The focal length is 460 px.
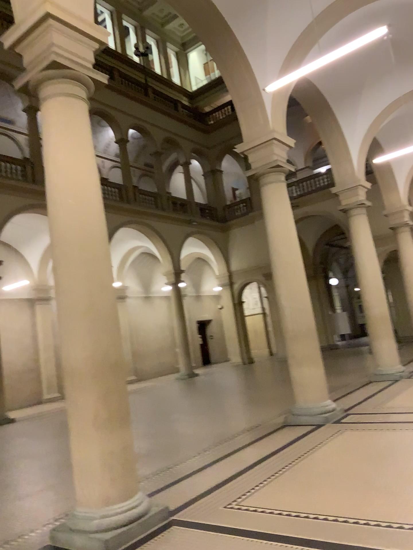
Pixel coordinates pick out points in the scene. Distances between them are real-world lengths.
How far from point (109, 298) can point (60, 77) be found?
2.17 m

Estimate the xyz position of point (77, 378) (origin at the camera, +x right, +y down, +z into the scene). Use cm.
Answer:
(-109, 93, 389)

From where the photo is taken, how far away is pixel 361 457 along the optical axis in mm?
4754

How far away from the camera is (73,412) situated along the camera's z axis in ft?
12.7

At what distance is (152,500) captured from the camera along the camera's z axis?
4.27 meters

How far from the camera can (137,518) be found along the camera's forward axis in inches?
150

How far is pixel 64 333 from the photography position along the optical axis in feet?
13.0

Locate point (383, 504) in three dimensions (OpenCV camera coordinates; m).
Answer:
(1.38, 1.84, 3.57)

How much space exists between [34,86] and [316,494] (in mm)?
4551

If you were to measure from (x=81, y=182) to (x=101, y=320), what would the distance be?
4.15 ft

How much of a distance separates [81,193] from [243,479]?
10.5 ft

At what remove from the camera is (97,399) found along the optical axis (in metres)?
3.85

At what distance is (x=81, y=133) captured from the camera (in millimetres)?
4277

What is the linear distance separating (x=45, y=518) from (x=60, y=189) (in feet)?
10.0

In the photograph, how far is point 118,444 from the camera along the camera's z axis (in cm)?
384

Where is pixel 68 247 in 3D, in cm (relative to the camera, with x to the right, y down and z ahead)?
(-120, -19, 403)

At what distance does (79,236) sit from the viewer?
406cm
